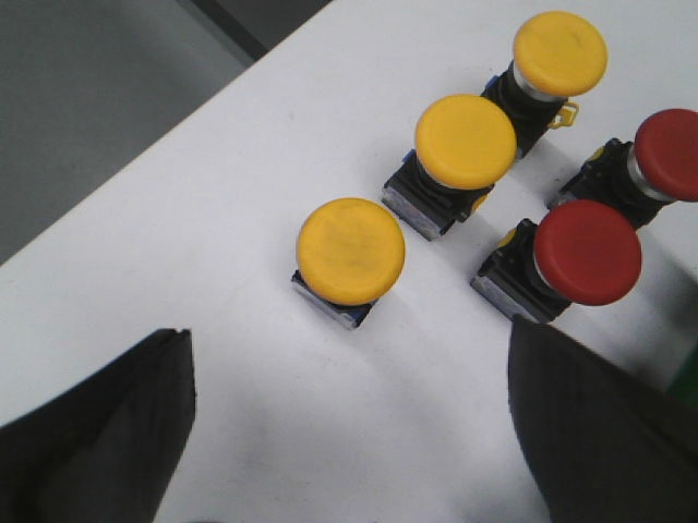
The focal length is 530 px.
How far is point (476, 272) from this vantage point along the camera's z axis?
0.262 metres

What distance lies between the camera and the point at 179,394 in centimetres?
10.3

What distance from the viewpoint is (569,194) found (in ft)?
0.824

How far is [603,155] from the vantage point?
0.238 meters

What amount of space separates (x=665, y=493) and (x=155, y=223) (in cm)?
23.3

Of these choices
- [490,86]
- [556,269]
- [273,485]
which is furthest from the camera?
[490,86]

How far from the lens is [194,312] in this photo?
246mm

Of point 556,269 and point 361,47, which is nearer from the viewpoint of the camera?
point 556,269

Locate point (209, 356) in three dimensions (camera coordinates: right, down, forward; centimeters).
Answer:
(-6.3, 5.4, 24.1)

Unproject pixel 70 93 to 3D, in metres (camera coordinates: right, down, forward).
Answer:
(-0.567, -0.292, 1.094)

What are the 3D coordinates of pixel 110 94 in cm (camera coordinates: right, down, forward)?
(-48.8, -29.2, 110.0)

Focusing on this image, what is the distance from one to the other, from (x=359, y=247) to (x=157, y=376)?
100mm

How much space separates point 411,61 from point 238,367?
18.2cm

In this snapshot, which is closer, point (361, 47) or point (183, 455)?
point (183, 455)

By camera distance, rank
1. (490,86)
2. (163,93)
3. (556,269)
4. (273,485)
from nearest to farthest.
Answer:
(556,269)
(273,485)
(490,86)
(163,93)

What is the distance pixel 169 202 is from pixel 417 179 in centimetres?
12.0

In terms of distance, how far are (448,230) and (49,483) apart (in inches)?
8.75

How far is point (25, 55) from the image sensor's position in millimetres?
1111

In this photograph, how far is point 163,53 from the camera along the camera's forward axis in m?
1.133

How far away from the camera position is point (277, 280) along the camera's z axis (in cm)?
25.3

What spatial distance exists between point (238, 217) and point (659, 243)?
0.694 ft

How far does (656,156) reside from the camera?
0.662 feet
